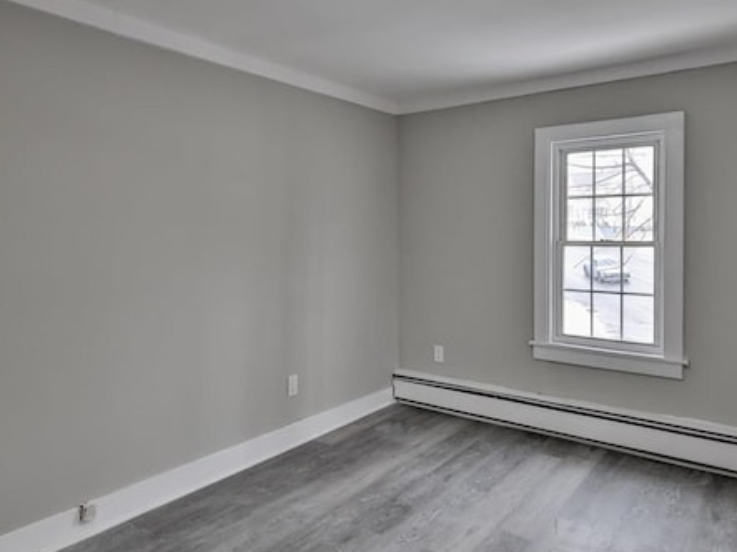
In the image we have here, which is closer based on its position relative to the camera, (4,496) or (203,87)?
(4,496)

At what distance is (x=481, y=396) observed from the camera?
4.14 m

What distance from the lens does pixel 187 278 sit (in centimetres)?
311

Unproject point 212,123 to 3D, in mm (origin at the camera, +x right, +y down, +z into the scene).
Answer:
(-862, -846, 3192)

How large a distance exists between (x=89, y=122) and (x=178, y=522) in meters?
1.93

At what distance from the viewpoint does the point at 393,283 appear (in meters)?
4.62

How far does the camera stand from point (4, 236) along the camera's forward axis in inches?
95.3

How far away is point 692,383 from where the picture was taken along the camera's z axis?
10.8ft

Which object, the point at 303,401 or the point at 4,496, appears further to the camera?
the point at 303,401

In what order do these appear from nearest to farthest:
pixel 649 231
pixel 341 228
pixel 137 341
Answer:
1. pixel 137 341
2. pixel 649 231
3. pixel 341 228

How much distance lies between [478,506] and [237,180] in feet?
7.27

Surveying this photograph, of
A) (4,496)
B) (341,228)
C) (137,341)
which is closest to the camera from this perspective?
(4,496)

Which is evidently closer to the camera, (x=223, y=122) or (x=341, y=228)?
(x=223, y=122)

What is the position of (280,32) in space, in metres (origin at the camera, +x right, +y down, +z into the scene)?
(-0.45, -1.27, 2.96)

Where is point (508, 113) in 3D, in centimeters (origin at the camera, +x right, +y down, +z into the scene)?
(100, -116, 398)

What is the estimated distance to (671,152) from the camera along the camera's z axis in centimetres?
327

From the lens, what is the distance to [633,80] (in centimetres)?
342

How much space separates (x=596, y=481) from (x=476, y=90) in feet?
8.80

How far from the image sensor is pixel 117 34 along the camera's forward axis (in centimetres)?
275

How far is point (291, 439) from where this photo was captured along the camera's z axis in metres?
3.72

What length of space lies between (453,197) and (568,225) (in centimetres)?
91

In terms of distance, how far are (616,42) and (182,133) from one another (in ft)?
7.86

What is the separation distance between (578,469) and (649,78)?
2.38 metres
